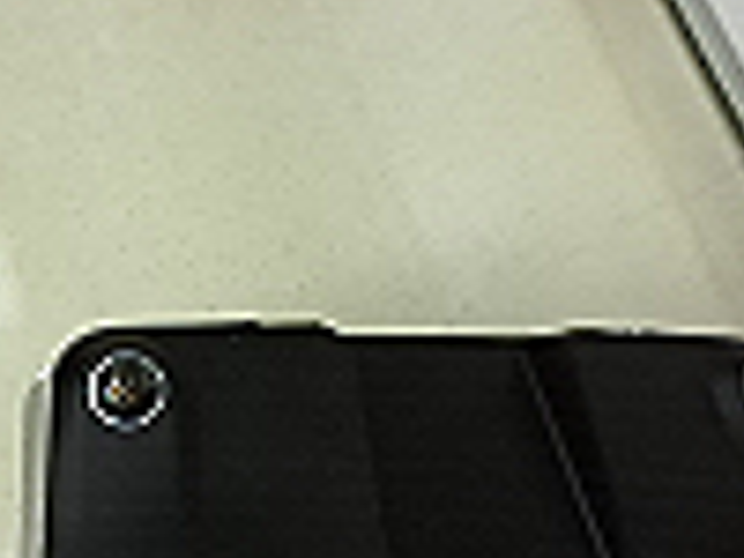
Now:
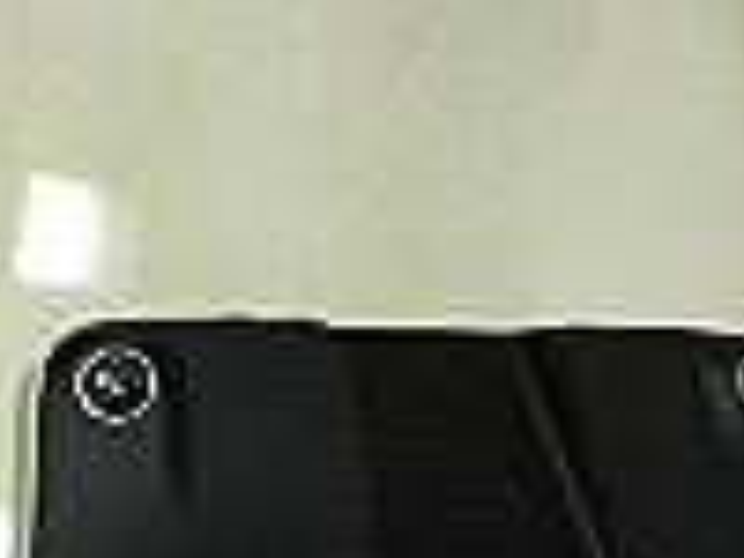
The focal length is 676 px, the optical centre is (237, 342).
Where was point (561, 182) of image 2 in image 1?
[409, 113]
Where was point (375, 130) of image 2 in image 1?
[215, 127]
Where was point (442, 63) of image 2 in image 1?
[256, 34]
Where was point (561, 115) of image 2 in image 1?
[386, 46]
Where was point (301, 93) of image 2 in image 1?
[128, 116]
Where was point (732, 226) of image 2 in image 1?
[575, 98]
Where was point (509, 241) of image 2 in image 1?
[381, 190]
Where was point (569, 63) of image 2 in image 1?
out of view
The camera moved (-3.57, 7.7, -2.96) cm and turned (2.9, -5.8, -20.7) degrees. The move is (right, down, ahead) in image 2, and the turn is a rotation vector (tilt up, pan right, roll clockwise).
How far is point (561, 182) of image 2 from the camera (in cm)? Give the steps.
In image 1: (409, 113)
Lens distortion: small
Corrected for the turn = (409, 113) rotated by (-2.9, 5.8, 20.7) degrees = (546, 231)
Disparity in y = 231 - 182 = 49 px
Pixels from centre = 231 - 342 = -111 px
Depth = (focal length · move down - pixels from centre · move ahead) / disparity = (676 · 7.7 - (-111) · (-2.96)) / 49 = (5205.2 - 328.56) / 49 = 4876.64 / 49 = 99.5 cm
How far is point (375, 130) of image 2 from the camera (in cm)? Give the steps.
In image 1: (215, 127)
Lens distortion: small
Corrected for the turn = (215, 127) rotated by (-2.9, 5.8, 20.7) degrees = (353, 180)
Disparity in y = 180 - 130 = 50 px
Pixels from centre = 180 - 342 = -162 px
Depth = (focal length · move down - pixels from centre · move ahead) / disparity = (676 · 7.7 - (-162) · (-2.96)) / 50 = (5205.2 - 479.52) / 50 = 4725.68 / 50 = 94.5 cm
